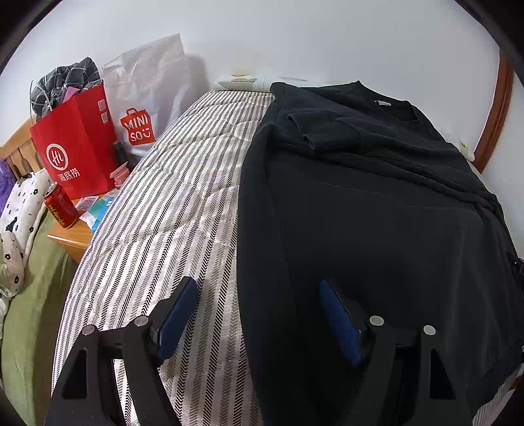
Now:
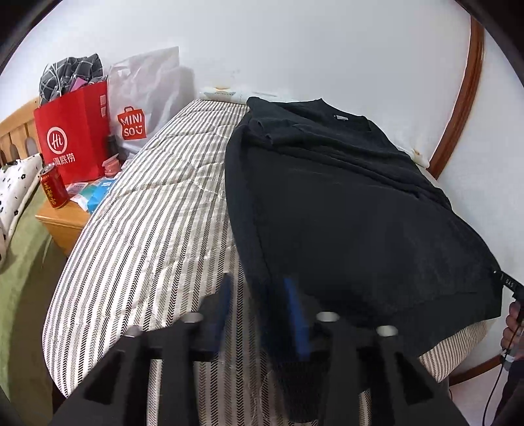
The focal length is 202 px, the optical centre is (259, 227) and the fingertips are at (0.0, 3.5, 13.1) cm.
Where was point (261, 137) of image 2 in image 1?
[296, 140]
